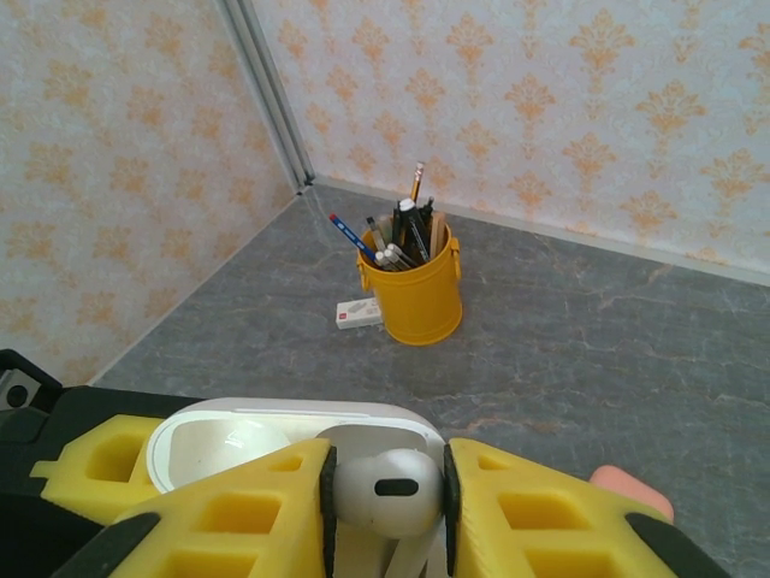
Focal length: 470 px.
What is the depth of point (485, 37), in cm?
51.7
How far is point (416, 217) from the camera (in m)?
0.476
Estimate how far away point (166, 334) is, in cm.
62.7
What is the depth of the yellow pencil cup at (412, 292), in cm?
49.3
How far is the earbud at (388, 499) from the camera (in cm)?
8.2
